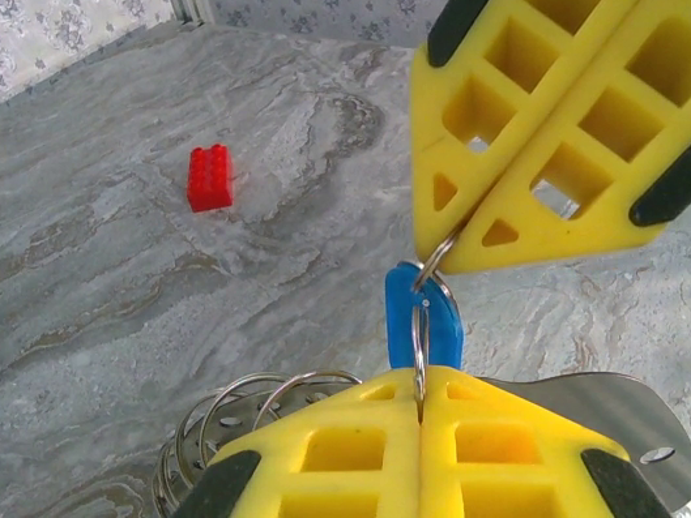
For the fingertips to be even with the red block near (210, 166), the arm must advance 332 mm.
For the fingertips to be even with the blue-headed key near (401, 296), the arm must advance 13 mm.
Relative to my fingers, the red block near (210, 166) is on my left.
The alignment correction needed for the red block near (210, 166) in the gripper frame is 173 mm left and 84 mm down.
